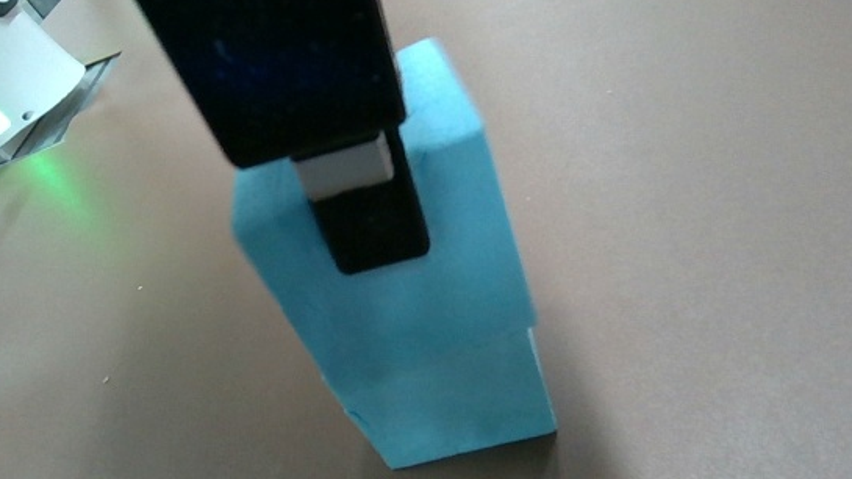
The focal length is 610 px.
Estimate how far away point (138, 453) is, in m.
0.274
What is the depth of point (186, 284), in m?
0.349
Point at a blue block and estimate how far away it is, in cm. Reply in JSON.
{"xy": [422, 346], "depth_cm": 17.2}
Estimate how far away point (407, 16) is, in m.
0.484
